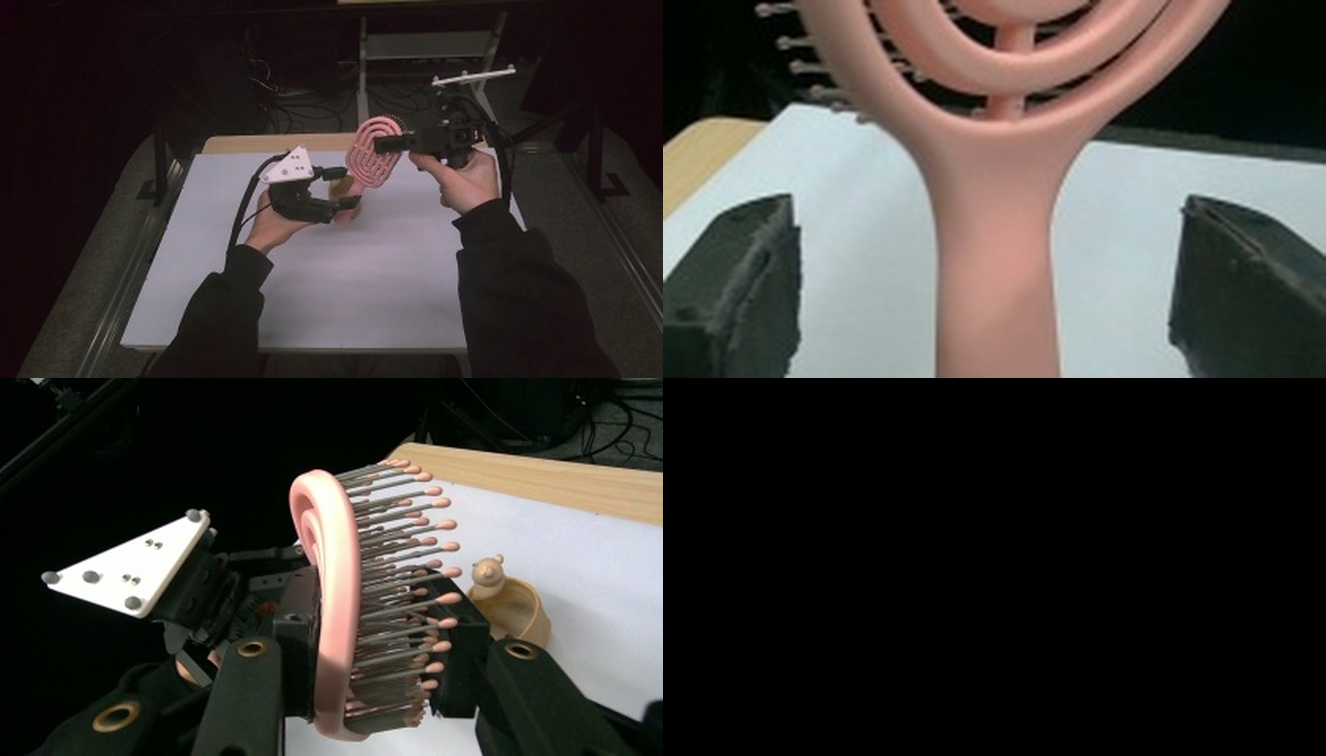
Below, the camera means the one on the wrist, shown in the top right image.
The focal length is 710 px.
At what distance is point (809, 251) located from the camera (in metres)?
0.435

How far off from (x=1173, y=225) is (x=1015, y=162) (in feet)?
1.110

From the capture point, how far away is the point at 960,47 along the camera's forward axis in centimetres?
10.6

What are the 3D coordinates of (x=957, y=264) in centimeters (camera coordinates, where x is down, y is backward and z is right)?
(1.3, -11.7, -0.6)

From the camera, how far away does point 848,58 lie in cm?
9.9

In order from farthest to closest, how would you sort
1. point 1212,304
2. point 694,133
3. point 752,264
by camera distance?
point 694,133
point 1212,304
point 752,264

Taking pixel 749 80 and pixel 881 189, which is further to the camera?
pixel 749 80

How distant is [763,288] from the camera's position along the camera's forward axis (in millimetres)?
78

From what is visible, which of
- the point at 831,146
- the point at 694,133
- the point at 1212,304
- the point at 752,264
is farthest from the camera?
the point at 694,133

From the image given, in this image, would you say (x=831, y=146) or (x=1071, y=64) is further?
(x=831, y=146)

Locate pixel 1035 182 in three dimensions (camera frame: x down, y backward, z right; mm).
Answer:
(-1, -118, 6)

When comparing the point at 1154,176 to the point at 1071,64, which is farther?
the point at 1154,176

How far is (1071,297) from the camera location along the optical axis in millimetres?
393

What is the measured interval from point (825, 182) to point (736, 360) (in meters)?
0.435

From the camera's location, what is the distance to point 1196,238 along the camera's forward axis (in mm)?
107

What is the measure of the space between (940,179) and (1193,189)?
37.6cm

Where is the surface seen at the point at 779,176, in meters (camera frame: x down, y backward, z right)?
(-0.010, -0.504, -0.156)

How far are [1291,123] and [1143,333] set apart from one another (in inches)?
24.38

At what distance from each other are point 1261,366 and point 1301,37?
33.00 inches

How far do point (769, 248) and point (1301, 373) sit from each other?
0.062 metres

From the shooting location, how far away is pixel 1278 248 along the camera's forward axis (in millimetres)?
91

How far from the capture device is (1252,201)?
0.451 m

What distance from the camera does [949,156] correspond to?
0.113m
